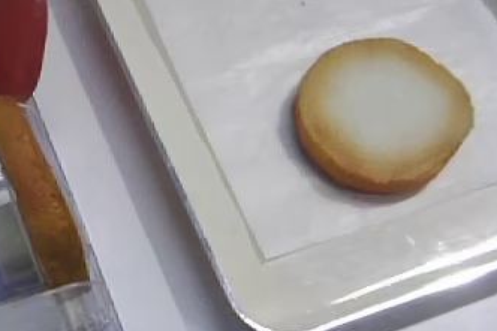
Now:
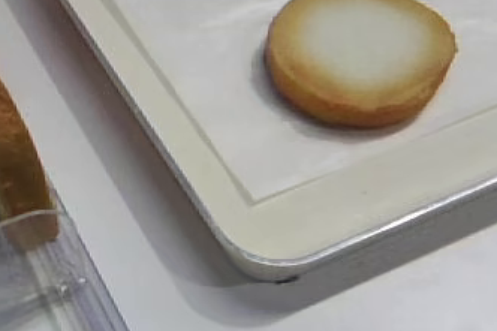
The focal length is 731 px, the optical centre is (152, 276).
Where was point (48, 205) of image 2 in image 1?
[85, 277]
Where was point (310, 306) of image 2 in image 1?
out of view
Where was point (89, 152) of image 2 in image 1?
[122, 190]
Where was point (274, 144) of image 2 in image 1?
[292, 201]
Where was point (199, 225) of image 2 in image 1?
[215, 276]
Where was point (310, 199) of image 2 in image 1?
[317, 262]
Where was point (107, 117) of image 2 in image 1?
[141, 155]
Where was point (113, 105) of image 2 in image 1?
[147, 143]
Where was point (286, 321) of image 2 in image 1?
out of view
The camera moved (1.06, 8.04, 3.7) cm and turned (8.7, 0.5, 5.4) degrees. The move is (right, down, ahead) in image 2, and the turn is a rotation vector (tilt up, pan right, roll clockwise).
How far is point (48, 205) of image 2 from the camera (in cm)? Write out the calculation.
Match in image 1: (85, 277)
Lens distortion: small
With the camera's turn undone = (85, 277) rotated by (-8.7, -0.5, -5.4) degrees = (83, 396)
Shift in y = 396 − 205 = 191 px
Pixels from centre = 396 − 276 = 120 px
Depth = (focal length × move down − pixels from centre × move ahead) ÷ shift = (731 × 8.04 − 120 × 3.7) ÷ 191 = (5877.24 − 444) ÷ 191 = 5433.24 ÷ 191 = 28.4 cm
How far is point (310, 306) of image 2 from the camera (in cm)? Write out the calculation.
Match in image 1: out of view, so can't triangulate
Depth ≈ 32.4 cm
